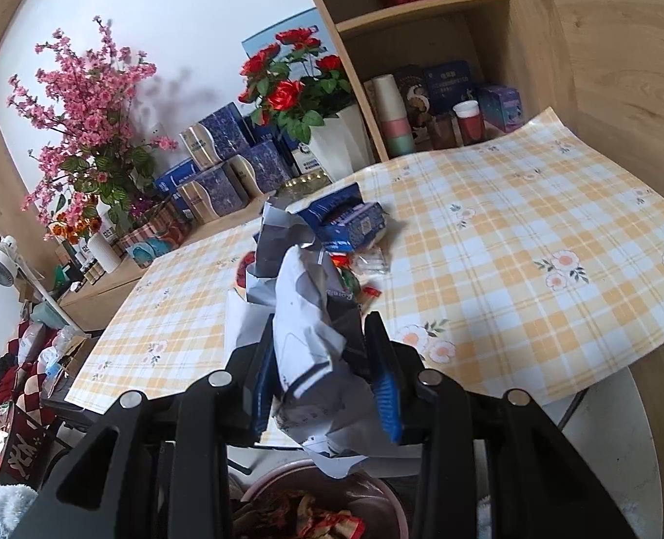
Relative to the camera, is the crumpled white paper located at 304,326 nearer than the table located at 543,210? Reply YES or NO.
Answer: YES
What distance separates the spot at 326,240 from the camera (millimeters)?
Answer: It's roughly 408 millimeters from the lens.
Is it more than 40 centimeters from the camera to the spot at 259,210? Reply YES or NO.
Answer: YES
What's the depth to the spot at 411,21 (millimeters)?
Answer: 621 millimeters.
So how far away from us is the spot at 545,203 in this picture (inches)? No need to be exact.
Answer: Around 14 inches.
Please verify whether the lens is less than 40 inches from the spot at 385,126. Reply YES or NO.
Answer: YES
